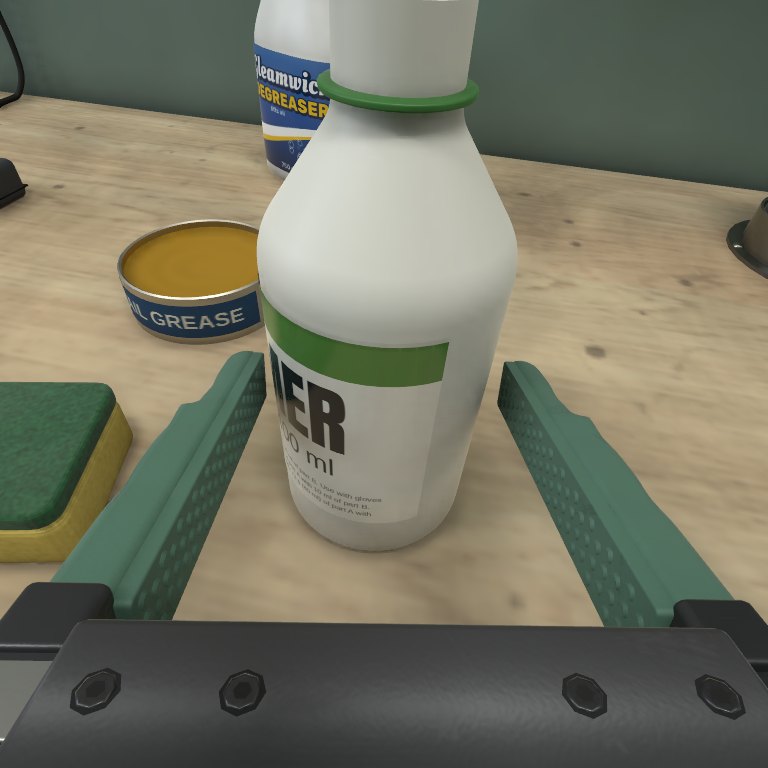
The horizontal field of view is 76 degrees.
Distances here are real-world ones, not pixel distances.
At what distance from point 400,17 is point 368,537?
152mm

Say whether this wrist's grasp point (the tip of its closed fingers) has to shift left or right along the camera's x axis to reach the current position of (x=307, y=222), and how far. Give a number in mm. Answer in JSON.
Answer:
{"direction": "left", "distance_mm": 17}

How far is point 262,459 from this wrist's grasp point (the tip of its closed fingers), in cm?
8.2

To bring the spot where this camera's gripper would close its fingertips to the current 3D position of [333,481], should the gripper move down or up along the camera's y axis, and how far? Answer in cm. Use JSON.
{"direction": "down", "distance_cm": 3.3}

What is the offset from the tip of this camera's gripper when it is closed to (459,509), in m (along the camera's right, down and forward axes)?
(0.032, 0.055, 0.037)

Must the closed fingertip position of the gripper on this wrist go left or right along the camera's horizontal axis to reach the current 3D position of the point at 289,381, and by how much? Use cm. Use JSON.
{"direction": "left", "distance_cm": 2.7}

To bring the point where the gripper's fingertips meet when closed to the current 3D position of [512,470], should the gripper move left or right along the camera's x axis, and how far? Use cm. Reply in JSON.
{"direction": "right", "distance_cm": 5.8}

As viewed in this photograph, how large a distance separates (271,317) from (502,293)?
60mm

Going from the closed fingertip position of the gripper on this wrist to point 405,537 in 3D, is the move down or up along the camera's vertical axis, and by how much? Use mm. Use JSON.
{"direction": "down", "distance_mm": 59}

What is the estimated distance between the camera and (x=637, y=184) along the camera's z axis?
0.476 metres

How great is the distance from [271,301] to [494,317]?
0.188ft

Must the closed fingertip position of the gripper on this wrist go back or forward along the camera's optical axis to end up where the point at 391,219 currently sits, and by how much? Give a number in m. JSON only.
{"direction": "back", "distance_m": 0.064}

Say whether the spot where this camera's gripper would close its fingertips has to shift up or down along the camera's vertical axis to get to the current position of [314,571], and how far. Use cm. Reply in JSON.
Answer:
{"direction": "down", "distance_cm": 7.2}

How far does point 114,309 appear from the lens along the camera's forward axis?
0.291 m

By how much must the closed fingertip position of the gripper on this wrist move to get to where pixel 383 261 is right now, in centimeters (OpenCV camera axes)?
(0.0, -2.5, -6.2)

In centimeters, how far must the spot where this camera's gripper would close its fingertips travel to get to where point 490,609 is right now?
9.2

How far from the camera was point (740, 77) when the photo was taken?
42.9 cm

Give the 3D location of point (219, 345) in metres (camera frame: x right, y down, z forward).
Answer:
(-0.092, -0.022, 0.273)

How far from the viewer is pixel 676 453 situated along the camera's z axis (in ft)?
0.766

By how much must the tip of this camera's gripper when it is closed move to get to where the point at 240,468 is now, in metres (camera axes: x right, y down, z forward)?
(-0.063, 0.039, 0.046)
